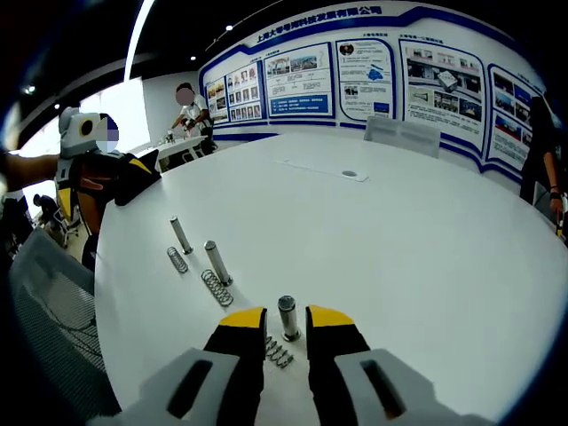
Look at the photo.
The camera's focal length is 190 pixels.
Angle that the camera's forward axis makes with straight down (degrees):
59
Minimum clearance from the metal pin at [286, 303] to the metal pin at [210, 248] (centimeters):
8
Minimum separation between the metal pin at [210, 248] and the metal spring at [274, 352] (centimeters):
8
